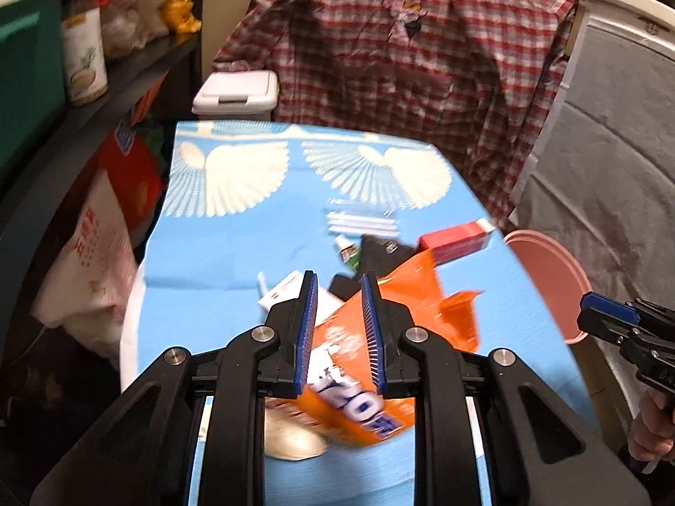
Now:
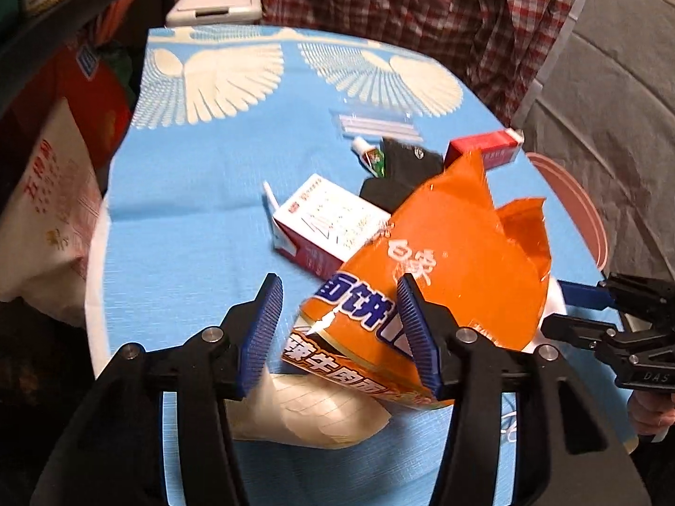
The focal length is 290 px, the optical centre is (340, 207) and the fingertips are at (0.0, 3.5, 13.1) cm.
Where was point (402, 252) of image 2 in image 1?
[336, 336]
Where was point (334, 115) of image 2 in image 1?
[325, 213]
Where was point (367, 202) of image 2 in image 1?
[332, 295]
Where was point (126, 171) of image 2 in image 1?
[157, 250]
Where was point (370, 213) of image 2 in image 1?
[328, 304]
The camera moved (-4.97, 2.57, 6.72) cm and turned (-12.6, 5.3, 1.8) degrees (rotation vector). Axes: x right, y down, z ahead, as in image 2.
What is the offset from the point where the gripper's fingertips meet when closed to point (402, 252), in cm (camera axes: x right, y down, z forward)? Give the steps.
In image 1: (336, 336)
Lens distortion: small
Without the rotation = (336, 336) rotated by (12.6, -5.3, -1.8) degrees = (313, 266)
Disparity in x = 313 − 402 = -89 px
Pixels from centre = 313 − 340 = -27 px
Depth = (focal length × move right − pixels from centre × move ahead) / disparity = (290 × (-4.97) − (-27) × 6.72) / (-89) = (-1441.3 − (-181.44)) / (-89) = -1259.86 / (-89) = 14.2 cm
Right of the camera = (x − centre x) × depth / focal length = (402 − 340) × 14.2 / 290 = 3.0 cm
Down from the camera = (y − centre y) × depth / focal length = (252 − 207) × 14.2 / 290 = 2.2 cm
From the fingertips = (right, down, depth) − fingertips = (3.0, 2.2, 14.2) − (0.0, 3.5, 13.1) = (3.0, -1.3, 1.1) cm
Between the fingers? maybe
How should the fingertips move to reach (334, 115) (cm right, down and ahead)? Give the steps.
In image 1: (325, 213)
Lens distortion: small
Without the rotation = (325, 213) rotated by (12.6, -5.3, -1.8) degrees = (296, 149)
Disparity in x = 296 − 334 = -38 px
Pixels from centre = 296 − 340 = -44 px
Depth = (focal length × move right − pixels from centre × move ahead) / disparity = (290 × (-4.97) − (-44) × 6.72) / (-38) = (-1441.3 − (-295.68)) / (-38) = -1145.62 / (-38) = 30.1 cm
Right of the camera ≈ -0.7 cm
Down from the camera ≈ -9.8 cm
From the fingertips = (right, down, depth) − fingertips = (-0.7, -9.8, 30.1) − (0.0, 3.5, 13.1) = (-0.7, -13.3, 17.0) cm
Between the fingers? no
